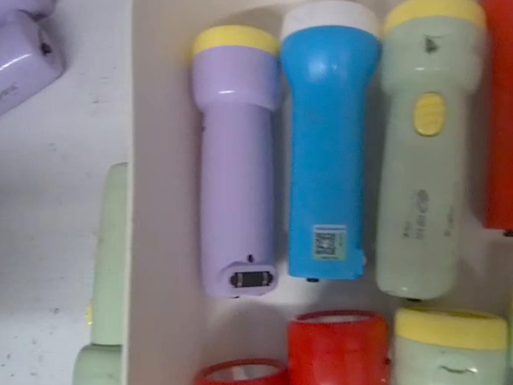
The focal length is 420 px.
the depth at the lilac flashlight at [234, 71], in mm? around 197 millimeters
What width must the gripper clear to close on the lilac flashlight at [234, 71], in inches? around 1.4 inches
